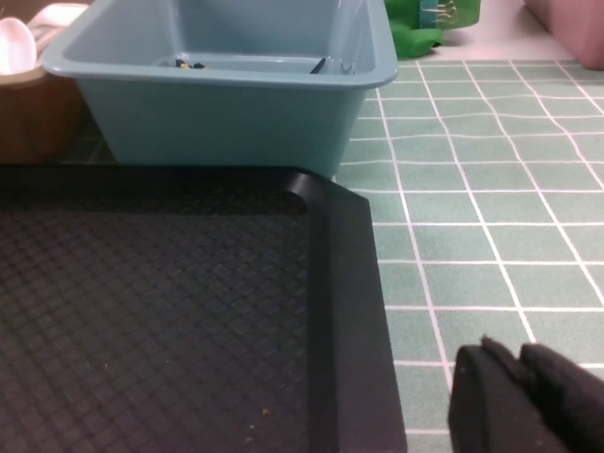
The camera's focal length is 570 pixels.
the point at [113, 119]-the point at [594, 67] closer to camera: point at [113, 119]
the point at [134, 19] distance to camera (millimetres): 506
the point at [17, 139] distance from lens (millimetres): 399
